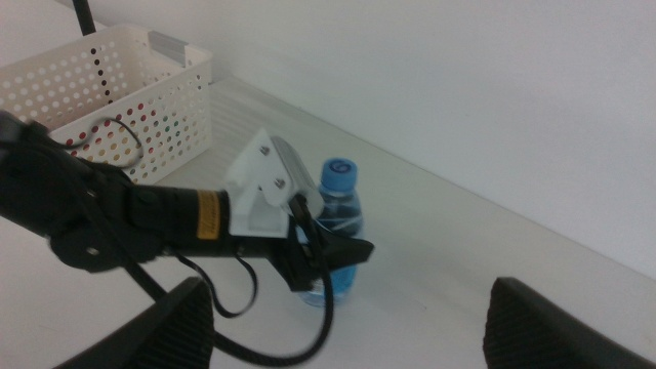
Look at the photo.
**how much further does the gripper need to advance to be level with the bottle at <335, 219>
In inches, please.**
10.0 in.

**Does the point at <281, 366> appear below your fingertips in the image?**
Yes.

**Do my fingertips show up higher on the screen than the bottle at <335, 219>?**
No.

